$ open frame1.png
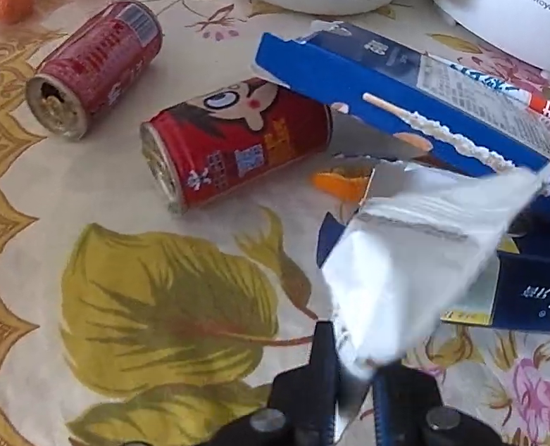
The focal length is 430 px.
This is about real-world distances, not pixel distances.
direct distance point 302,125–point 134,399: 147 mm
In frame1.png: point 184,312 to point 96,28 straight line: 173 mm
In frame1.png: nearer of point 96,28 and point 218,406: point 218,406
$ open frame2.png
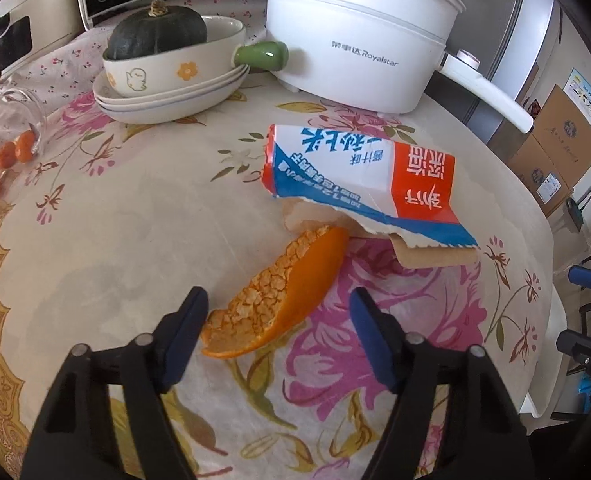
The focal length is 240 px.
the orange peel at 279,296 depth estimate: 107 mm
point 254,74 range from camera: 251 mm
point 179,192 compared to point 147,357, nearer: point 147,357
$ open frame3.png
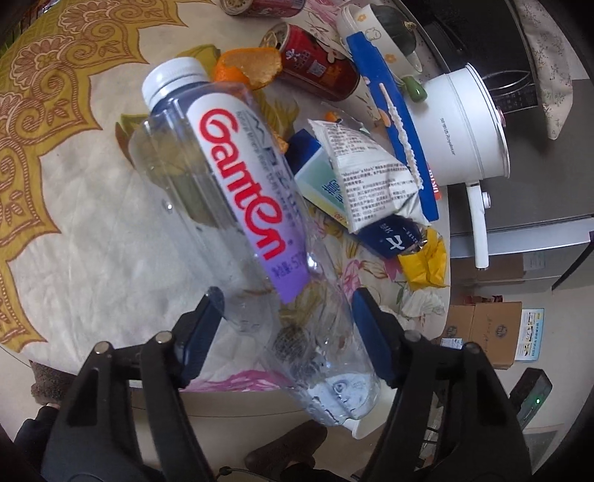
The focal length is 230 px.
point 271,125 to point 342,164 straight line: 67 mm
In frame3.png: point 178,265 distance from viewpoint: 113 mm
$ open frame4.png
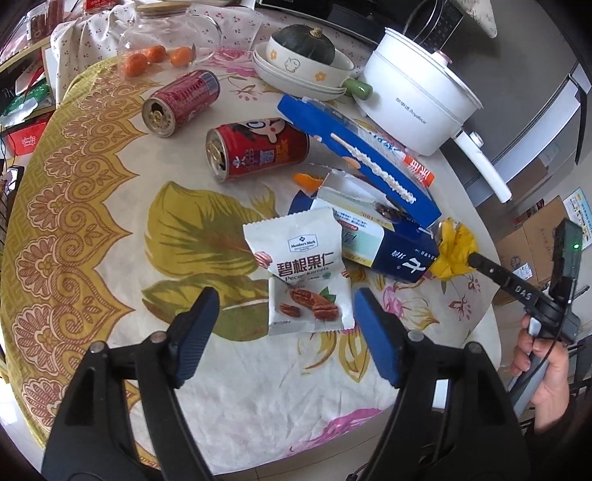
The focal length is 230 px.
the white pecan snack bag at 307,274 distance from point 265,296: 36 mm
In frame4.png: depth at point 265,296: 165 mm
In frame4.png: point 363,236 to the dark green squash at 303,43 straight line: 289 mm
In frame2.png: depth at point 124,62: 115 mm
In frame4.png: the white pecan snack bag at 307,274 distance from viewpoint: 166 mm
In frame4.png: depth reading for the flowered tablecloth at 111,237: 141 mm
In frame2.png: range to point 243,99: 216 mm
